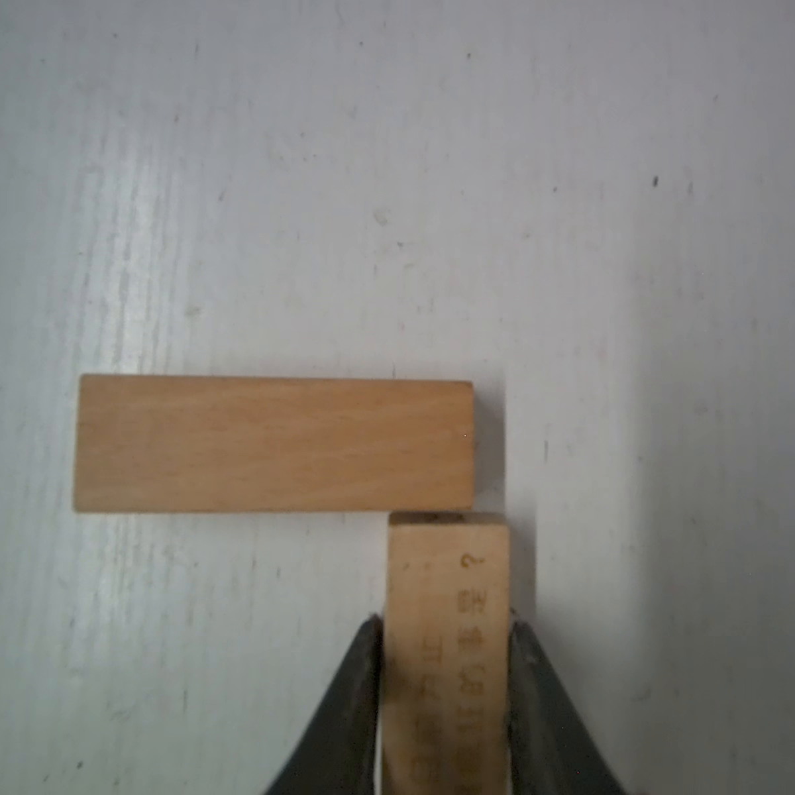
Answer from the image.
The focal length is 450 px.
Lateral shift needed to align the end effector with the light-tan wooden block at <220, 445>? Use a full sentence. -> Taken left-right from the claw, the light-tan wooden block at <220, 445> is located 4.2 centimeters to the left.
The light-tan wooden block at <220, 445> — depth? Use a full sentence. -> From the viewpoint of this photo, the light-tan wooden block at <220, 445> is 8.5 centimeters away.
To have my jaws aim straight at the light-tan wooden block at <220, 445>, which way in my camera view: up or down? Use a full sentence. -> To line up on the light-tan wooden block at <220, 445>, the camera view shows the gripper should go up.
